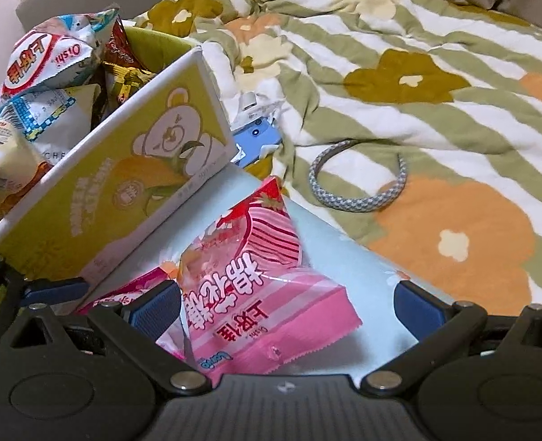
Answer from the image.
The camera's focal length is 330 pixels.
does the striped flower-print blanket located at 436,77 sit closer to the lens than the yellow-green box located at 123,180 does No.
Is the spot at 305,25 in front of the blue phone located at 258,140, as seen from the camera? No.
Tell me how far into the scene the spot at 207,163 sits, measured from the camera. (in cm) 29.0cm.
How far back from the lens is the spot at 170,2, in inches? 37.2in.
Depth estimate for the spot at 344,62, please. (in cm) 67.8cm.
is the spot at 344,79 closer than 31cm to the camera No.
